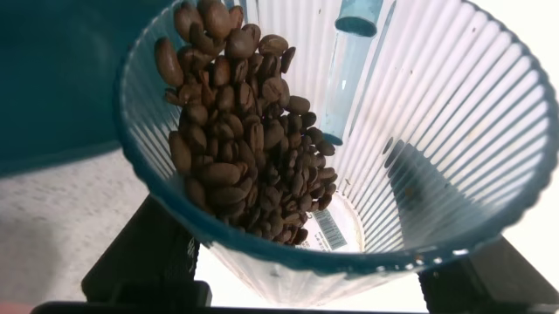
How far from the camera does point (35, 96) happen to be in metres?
0.091

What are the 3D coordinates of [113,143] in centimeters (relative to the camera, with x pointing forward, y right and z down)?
(9.9, -5.7, -0.6)

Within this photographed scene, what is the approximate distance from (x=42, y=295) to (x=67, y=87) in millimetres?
204

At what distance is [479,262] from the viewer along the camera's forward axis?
0.073m

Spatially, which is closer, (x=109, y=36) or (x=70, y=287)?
(x=109, y=36)

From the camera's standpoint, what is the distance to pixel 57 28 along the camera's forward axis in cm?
11.3

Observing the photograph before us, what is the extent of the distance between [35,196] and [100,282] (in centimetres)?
15.5

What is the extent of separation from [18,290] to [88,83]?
18.4cm

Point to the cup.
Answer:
(419, 132)

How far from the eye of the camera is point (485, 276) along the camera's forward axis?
0.230ft

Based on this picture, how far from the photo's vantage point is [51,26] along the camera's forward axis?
0.367 ft

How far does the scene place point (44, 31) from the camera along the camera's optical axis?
0.109 metres

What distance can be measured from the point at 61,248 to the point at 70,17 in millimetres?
179

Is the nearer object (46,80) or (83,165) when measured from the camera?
(46,80)

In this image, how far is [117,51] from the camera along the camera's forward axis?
0.391ft

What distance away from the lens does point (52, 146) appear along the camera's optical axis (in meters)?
0.084

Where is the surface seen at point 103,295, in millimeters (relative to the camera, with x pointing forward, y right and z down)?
(63, -39, 30)
